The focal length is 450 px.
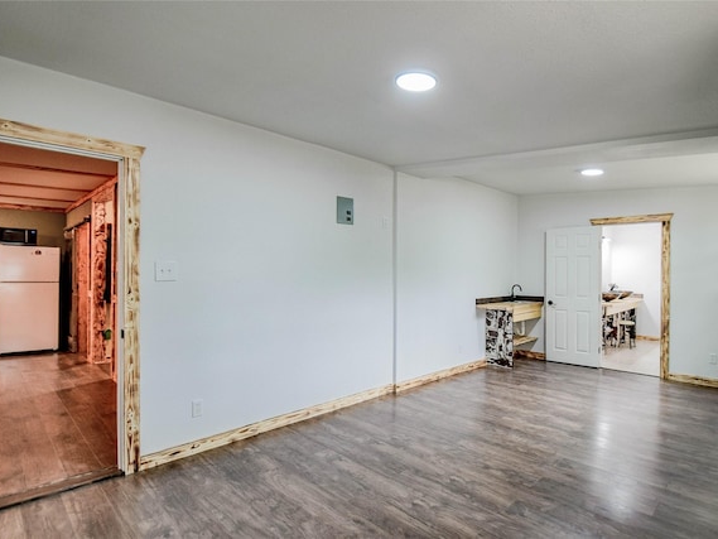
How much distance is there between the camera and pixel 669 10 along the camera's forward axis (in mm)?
1738

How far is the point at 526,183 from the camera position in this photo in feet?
19.2

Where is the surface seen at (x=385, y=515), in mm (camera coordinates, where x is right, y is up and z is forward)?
(147, -1346, 2442)

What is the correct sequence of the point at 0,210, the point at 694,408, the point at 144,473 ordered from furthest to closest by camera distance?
the point at 0,210 → the point at 694,408 → the point at 144,473

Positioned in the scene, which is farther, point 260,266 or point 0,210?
point 0,210

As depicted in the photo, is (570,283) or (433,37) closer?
(433,37)

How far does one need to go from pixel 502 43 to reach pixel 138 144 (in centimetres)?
227

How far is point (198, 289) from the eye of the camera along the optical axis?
3237 mm

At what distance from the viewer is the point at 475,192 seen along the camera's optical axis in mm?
6033

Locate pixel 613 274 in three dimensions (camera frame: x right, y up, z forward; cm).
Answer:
(533, -11, 915)

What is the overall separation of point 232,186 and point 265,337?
1.23m

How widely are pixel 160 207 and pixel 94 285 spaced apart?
4022 mm

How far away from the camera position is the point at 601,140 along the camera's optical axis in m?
3.60

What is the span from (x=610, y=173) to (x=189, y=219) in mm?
4444

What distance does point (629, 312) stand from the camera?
844 cm

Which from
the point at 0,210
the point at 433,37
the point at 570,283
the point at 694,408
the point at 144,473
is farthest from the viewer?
the point at 0,210

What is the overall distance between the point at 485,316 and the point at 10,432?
5.30 m

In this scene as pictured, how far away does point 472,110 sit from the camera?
2971mm

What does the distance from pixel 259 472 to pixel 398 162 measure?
308cm

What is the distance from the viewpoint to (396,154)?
13.8ft

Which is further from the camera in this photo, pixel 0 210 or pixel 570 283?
pixel 0 210

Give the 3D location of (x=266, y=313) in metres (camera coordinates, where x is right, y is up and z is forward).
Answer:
(-0.75, -0.36, 3.67)

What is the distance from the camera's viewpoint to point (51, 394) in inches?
188
